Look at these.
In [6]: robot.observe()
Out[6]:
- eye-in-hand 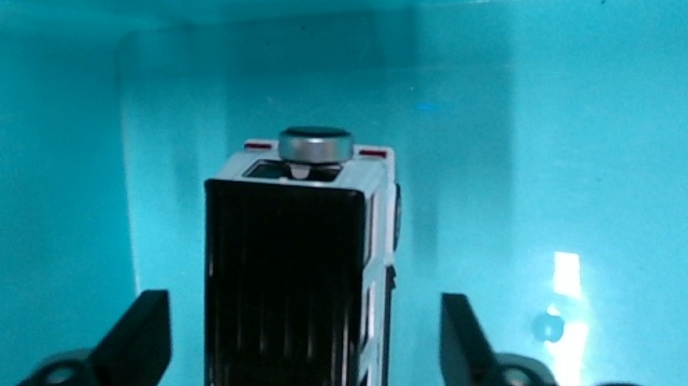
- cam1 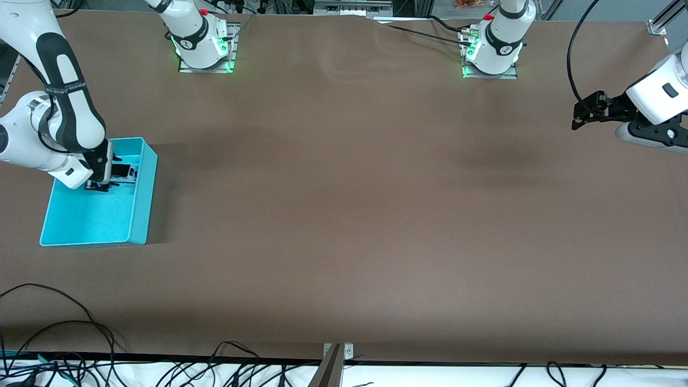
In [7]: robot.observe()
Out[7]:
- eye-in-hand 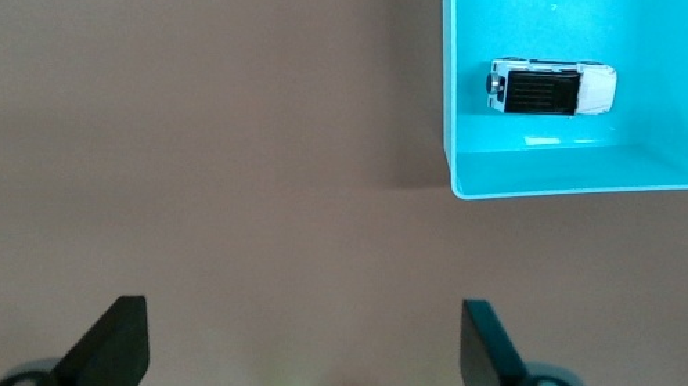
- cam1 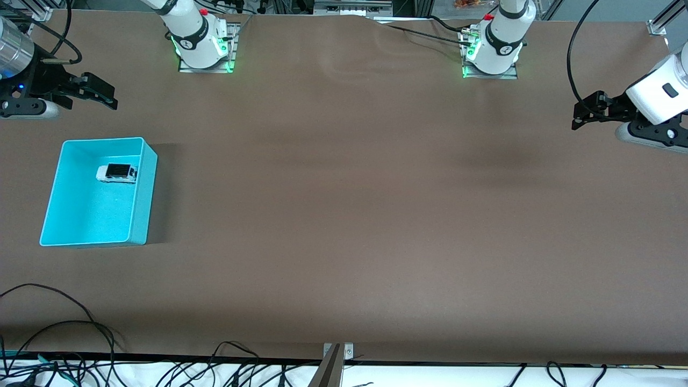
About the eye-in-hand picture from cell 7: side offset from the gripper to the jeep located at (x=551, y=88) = right: 21.2 centimeters
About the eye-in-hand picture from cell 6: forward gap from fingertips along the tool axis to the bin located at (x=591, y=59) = 1.3 centimeters
